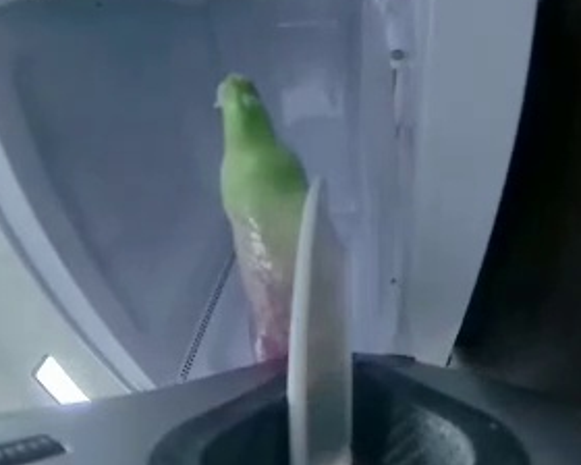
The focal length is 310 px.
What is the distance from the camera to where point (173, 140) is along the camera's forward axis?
0.273 meters

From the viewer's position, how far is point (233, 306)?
329 mm

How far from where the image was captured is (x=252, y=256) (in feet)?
0.363

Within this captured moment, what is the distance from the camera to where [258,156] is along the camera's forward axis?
0.100m

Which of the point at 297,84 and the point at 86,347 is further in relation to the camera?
the point at 297,84

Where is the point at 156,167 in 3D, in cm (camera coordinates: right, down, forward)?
(-11.1, -5.1, 24.9)

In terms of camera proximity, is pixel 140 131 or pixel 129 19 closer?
pixel 129 19

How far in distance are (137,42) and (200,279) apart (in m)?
0.216

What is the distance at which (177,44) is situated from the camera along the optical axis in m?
0.251

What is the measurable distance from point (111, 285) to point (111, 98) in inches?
4.65

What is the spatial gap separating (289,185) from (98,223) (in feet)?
0.465

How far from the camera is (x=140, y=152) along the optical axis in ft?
0.736

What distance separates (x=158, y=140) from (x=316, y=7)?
0.665ft

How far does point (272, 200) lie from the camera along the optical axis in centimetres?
10.3

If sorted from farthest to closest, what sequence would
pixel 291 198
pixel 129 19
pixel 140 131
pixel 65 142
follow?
pixel 140 131
pixel 129 19
pixel 65 142
pixel 291 198

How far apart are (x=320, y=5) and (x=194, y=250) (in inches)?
10.91

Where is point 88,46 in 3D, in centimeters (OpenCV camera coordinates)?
(-12.2, -10.3, 15.2)

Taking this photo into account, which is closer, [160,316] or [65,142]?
[65,142]

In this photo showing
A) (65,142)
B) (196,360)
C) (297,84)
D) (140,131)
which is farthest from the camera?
(297,84)

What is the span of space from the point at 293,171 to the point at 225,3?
0.281 metres

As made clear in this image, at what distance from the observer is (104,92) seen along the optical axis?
0.577ft

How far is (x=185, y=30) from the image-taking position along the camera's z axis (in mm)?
256

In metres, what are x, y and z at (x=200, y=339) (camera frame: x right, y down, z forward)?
(-0.084, 0.099, 0.288)
